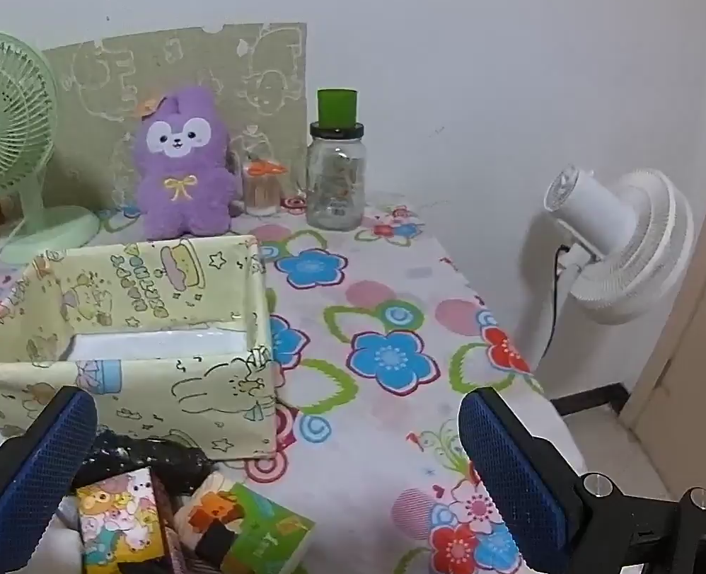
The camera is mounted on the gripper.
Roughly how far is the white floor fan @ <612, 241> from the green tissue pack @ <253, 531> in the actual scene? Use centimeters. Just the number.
68.3

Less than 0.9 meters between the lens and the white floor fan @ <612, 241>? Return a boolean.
True

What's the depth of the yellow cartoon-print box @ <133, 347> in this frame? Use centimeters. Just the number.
34.5

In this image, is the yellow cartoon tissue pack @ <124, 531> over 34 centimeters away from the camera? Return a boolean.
False

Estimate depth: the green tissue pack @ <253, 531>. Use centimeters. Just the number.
20.8

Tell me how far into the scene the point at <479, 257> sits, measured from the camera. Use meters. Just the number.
0.838

